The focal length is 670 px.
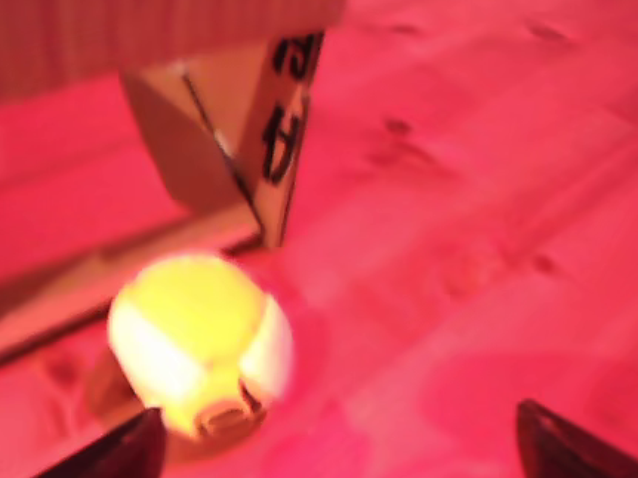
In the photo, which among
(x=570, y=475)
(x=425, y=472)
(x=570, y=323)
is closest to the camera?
(x=570, y=475)

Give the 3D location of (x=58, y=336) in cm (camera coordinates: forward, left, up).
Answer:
(23.8, 9.4, -3.5)

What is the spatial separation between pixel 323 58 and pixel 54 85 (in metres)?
0.247

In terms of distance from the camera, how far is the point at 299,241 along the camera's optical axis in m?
0.295

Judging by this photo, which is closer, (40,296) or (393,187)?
(40,296)

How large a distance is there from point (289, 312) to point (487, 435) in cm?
8.9

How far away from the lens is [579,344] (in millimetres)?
285

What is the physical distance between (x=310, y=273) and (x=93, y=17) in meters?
0.143

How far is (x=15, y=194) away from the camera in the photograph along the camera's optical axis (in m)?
0.237

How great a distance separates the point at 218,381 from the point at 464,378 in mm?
110

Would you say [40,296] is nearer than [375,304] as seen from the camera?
Yes

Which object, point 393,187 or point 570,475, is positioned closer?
point 570,475

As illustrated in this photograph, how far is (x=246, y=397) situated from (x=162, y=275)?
0.047m

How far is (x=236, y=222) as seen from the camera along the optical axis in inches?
11.01

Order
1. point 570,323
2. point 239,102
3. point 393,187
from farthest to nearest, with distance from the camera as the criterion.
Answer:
point 393,187 > point 570,323 > point 239,102

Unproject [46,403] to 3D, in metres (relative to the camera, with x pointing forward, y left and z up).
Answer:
(0.221, 0.091, -0.055)

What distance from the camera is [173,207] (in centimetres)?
26.6

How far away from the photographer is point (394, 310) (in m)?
0.279

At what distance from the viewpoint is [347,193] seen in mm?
324

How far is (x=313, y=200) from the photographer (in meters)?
0.315

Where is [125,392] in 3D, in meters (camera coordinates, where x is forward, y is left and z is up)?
(0.229, 0.067, -0.053)

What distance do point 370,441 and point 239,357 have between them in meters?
0.067

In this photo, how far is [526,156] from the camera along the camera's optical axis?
1.223 ft
